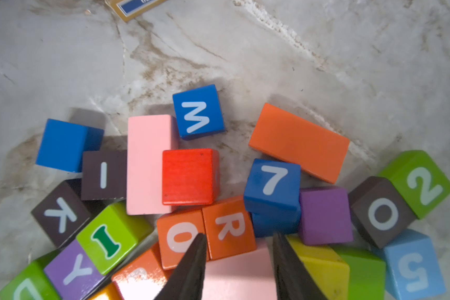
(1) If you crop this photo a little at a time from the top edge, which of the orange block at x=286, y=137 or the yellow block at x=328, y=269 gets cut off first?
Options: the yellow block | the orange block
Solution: the orange block
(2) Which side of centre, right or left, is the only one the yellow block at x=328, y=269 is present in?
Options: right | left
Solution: right
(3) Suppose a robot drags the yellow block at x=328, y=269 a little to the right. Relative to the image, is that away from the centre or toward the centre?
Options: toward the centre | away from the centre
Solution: away from the centre
